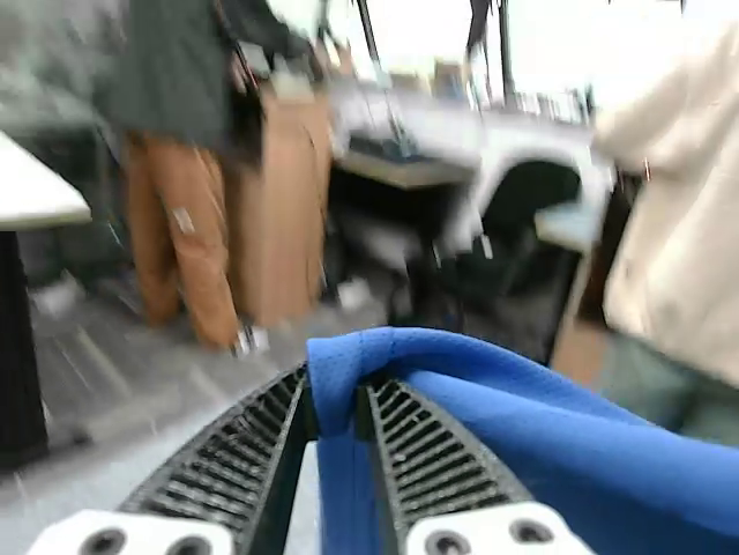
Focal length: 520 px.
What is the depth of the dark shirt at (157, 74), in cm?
143.9
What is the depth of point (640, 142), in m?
0.902
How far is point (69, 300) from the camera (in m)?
2.073
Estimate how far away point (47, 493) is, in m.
1.160
